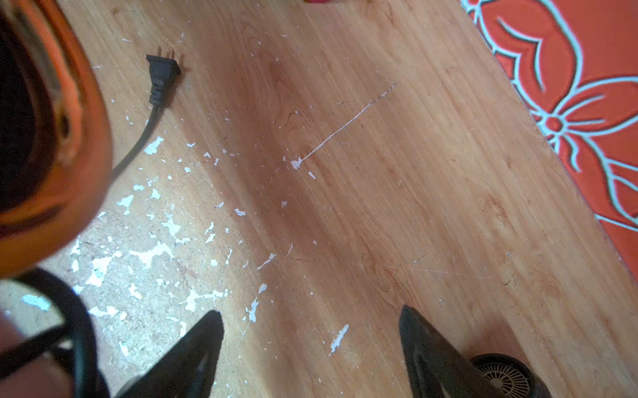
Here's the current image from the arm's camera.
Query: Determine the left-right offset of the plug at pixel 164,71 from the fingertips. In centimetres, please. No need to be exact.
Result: Left by 15 cm
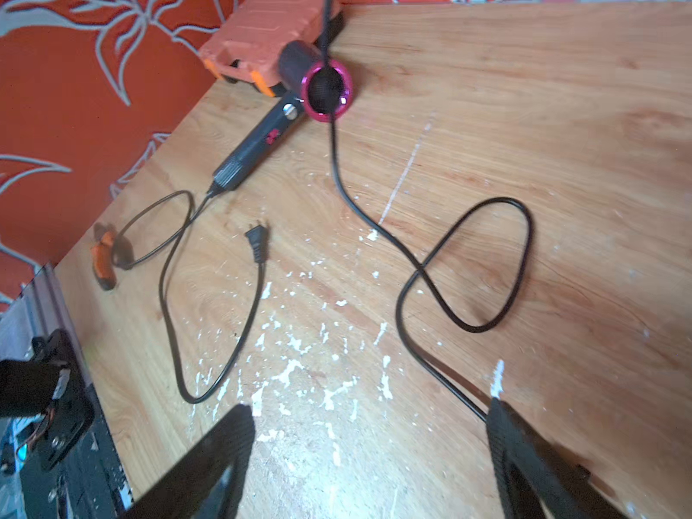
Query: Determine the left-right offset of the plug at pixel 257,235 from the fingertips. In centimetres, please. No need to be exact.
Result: Left by 15 cm
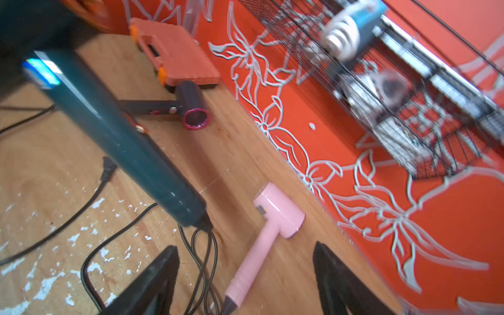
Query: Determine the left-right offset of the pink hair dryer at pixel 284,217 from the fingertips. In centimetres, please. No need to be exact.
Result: Right by 8 cm
